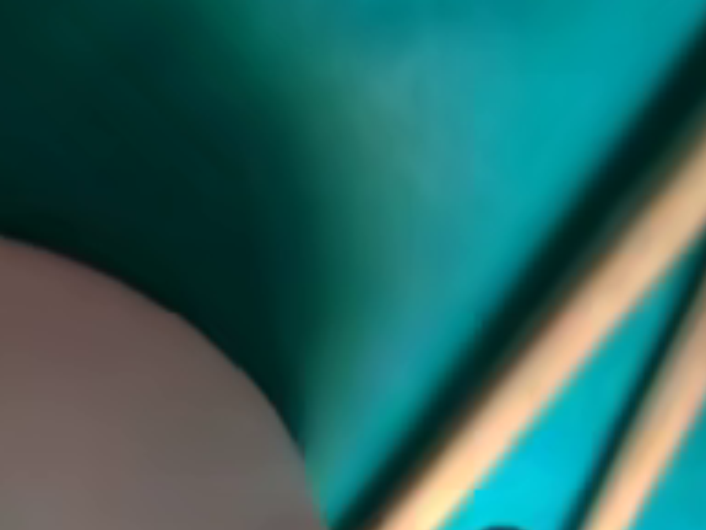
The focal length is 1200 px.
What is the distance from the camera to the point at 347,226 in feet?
0.41

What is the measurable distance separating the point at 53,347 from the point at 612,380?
0.222ft

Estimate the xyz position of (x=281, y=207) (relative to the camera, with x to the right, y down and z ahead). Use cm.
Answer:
(-0.8, -0.6, 12.4)

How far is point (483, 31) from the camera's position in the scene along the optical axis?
112 millimetres

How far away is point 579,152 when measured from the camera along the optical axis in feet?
0.40

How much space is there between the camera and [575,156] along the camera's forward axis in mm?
123

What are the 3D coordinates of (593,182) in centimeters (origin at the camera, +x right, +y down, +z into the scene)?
(2.4, -0.9, 12.5)

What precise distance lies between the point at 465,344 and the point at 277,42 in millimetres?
46

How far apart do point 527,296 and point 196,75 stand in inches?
1.81

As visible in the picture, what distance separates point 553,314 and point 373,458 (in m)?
0.03

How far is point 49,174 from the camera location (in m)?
0.12

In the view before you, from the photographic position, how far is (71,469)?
10.3 centimetres

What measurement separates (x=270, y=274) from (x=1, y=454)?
0.04 metres

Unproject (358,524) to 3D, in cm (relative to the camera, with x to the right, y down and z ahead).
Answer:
(0.0, 3.4, 16.1)

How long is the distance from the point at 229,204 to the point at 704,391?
0.06 m

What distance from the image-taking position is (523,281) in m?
0.13

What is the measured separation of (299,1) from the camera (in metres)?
0.11

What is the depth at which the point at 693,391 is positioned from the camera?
0.14m
